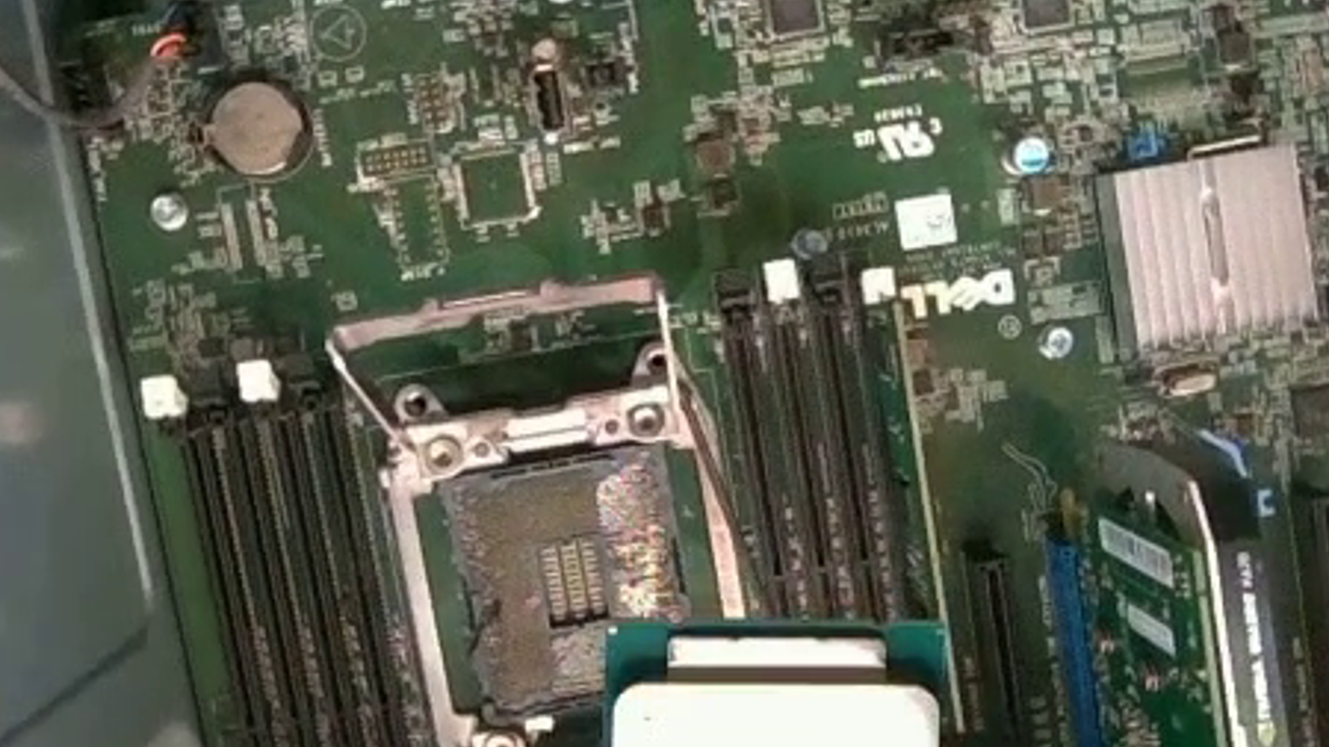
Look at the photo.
Can I get the width of the finned silver heatsink, in inches? Answer in JSON.
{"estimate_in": 1.8}
